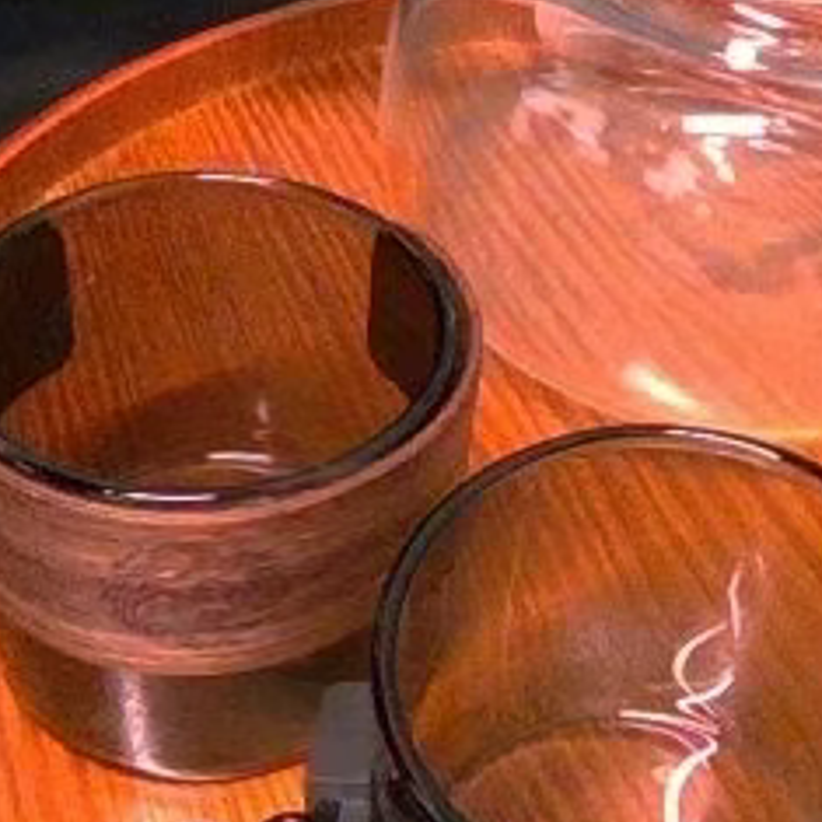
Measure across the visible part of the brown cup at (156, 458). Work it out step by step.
True size ≈ 8.2 cm
Opposite edges: (28, 707), (300, 182)
Size in pixels = √((300 - 28)² + (707 - 182)²) = 591 px
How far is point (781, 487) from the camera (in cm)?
18.0
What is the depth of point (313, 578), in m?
0.17
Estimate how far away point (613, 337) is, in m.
0.24
